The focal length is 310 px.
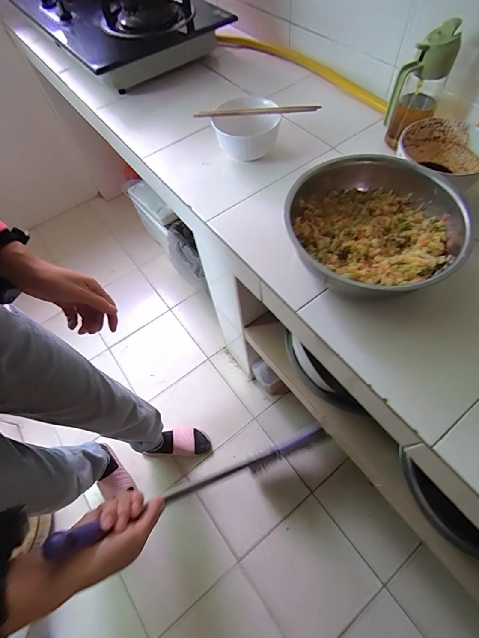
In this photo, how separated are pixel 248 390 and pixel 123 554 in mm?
876

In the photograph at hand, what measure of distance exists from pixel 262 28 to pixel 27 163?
51.12 inches

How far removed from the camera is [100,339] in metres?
1.363

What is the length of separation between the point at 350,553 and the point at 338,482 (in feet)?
0.643

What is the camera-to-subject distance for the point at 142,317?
143.0 centimetres

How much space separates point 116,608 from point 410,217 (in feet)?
4.112

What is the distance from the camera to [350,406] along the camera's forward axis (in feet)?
1.949

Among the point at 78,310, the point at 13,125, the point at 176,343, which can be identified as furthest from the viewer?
the point at 13,125

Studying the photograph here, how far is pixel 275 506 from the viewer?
992 millimetres

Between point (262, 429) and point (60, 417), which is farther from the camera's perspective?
point (262, 429)

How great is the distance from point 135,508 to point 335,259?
439mm

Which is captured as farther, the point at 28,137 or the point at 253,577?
the point at 28,137

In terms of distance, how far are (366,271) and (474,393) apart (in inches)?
8.58

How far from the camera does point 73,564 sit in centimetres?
30.5

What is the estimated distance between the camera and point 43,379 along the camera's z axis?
558 mm

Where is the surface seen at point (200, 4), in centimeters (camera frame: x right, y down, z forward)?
(-10.6, -86.8, 89.1)

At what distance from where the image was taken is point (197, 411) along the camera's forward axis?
1.176m

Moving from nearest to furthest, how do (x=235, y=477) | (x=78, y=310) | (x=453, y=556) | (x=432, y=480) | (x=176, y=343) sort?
(x=432, y=480)
(x=78, y=310)
(x=453, y=556)
(x=235, y=477)
(x=176, y=343)

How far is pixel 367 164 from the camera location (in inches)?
20.66

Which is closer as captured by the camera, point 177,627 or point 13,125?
point 177,627

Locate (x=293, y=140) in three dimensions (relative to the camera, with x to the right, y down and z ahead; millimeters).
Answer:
(128, -419, 738)

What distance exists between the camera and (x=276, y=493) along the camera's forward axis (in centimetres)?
100.6

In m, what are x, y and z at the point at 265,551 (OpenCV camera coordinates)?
(0.083, 0.720, 0.939)
